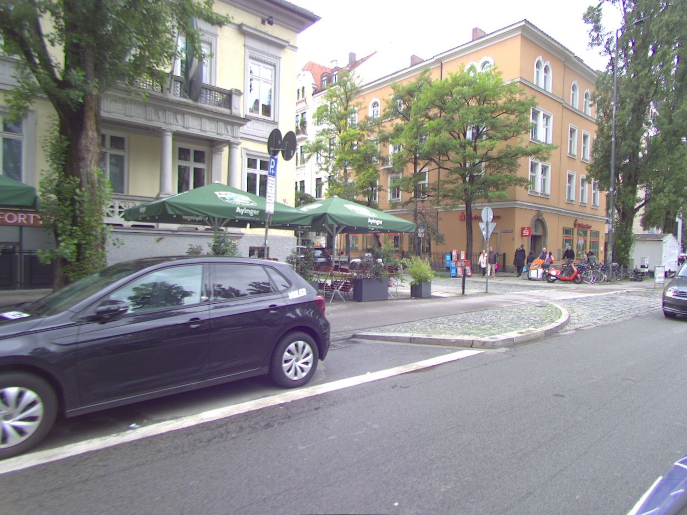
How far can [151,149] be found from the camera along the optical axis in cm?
1457

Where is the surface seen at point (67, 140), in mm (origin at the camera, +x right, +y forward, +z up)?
(-4827, 7469, 1965)

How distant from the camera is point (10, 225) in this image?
12.1 meters

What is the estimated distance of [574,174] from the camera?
3611 cm

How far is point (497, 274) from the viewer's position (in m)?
27.1

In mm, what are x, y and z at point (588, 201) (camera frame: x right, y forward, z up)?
(21753, 37613, 4731)

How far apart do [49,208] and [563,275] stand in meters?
21.9

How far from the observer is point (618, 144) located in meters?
25.7

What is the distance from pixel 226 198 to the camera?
9599 mm

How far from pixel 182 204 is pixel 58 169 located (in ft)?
6.92

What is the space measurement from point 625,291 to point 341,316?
13947 mm

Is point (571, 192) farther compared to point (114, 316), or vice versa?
point (571, 192)

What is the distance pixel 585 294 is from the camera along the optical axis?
15144 mm

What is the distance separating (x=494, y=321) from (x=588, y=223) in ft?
113

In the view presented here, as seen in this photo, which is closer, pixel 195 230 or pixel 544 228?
pixel 195 230

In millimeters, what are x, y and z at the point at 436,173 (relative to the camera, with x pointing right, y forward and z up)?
(7714, 35430, 6779)

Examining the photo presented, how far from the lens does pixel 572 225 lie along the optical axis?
1408 inches

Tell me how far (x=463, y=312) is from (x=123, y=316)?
8065 millimetres

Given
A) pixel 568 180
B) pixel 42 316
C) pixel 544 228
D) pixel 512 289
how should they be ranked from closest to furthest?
pixel 42 316 → pixel 512 289 → pixel 544 228 → pixel 568 180

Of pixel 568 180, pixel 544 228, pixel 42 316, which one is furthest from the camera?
pixel 568 180

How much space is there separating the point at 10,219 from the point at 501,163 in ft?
83.9

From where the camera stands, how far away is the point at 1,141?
12154 millimetres
